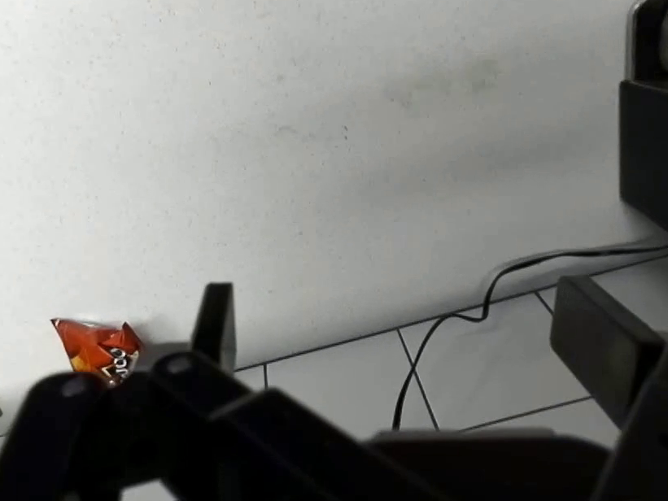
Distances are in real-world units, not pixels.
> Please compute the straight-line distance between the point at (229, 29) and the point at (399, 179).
27.8 cm.
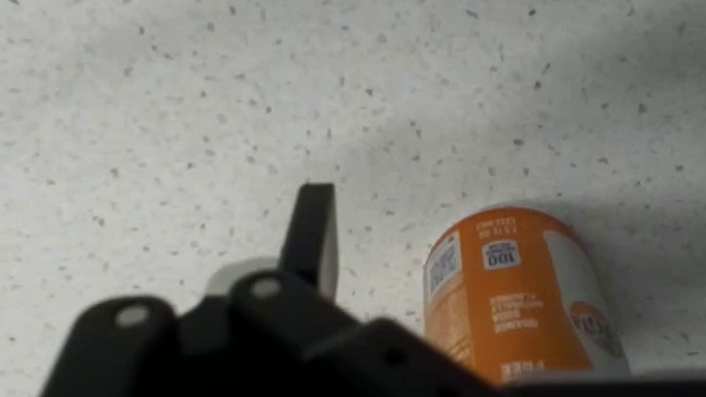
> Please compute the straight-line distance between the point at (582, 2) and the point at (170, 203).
14.6 cm.
